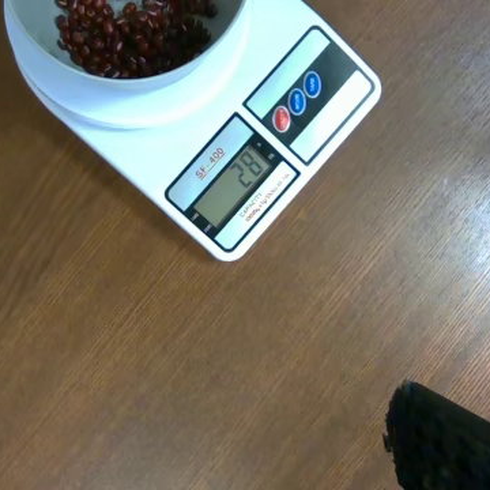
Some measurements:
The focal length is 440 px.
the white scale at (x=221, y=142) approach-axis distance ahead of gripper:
20.0 cm
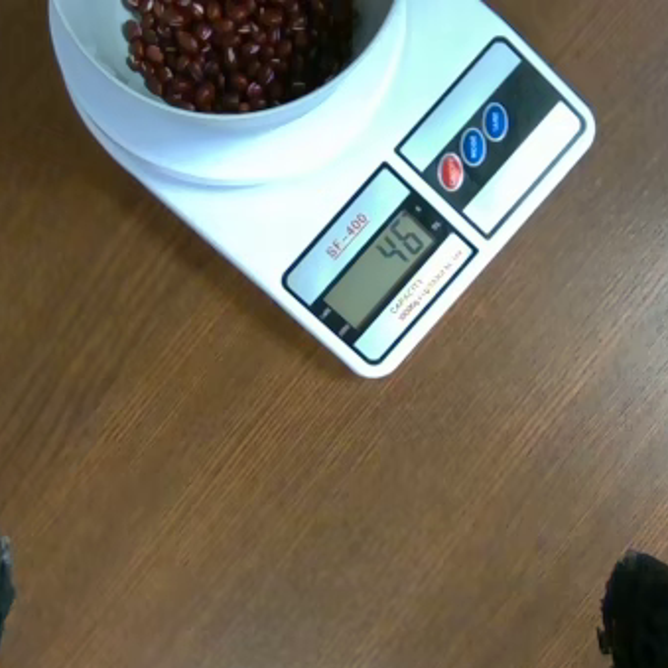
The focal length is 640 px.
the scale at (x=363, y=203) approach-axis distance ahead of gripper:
20.0 cm
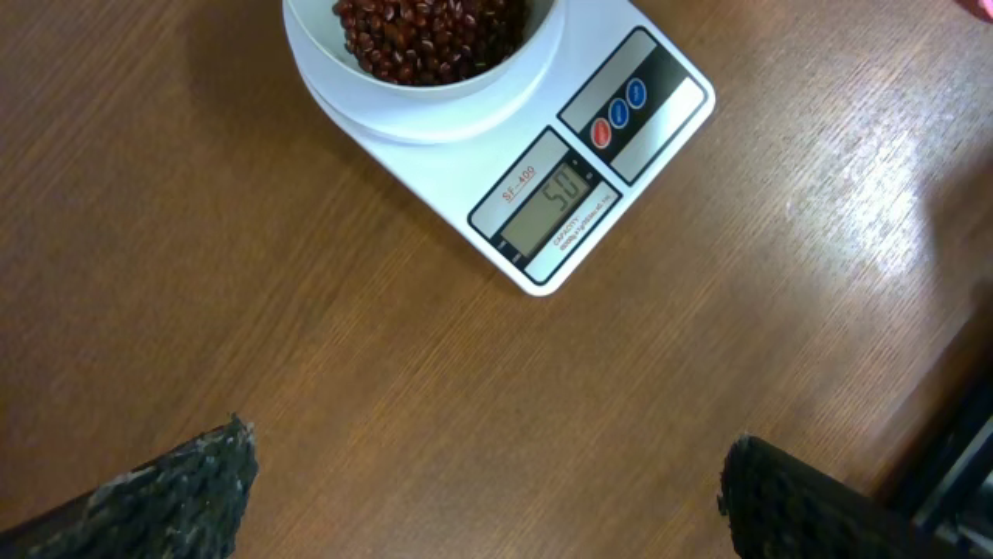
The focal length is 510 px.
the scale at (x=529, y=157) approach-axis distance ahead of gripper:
19.9 cm
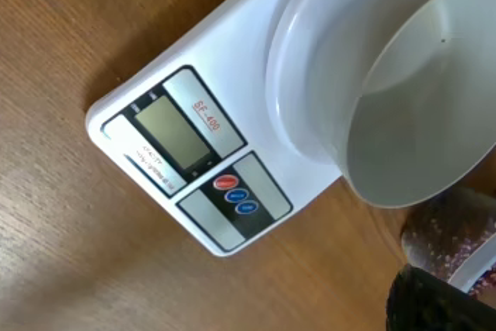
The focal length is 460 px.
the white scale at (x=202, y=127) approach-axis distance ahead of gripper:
14.9 cm
